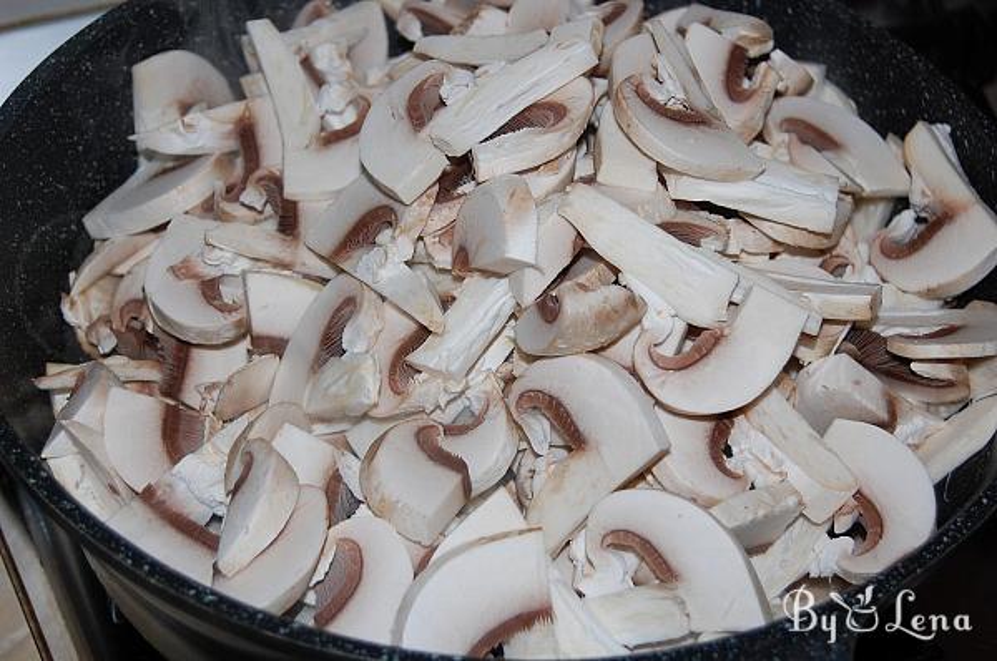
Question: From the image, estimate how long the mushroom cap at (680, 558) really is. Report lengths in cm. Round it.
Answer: I'd guess 4 centimetres.

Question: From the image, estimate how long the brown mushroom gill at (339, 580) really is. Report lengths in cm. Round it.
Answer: I'd guess 2 centimetres.

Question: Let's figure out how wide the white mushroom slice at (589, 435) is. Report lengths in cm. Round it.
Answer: Close to 5 centimetres.

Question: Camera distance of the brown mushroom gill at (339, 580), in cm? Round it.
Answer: Around 45 centimetres.

